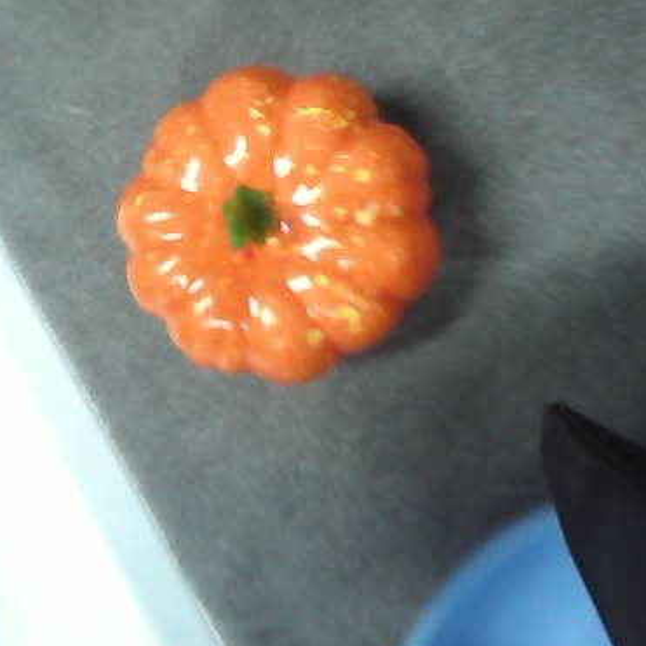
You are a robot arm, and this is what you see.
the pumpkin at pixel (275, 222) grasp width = 80 mm
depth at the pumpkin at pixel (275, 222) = 189 mm
